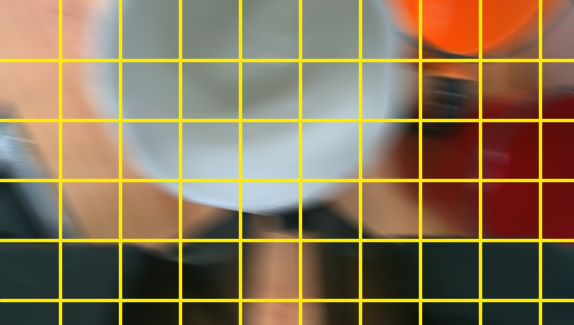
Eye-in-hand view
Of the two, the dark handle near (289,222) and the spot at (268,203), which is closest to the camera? spot at (268,203)
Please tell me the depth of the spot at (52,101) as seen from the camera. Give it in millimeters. 173
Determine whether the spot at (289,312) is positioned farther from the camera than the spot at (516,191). Yes
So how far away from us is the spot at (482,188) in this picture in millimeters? 211
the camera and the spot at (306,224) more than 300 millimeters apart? No
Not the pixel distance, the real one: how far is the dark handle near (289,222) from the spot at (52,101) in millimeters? 162
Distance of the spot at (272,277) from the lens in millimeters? 214
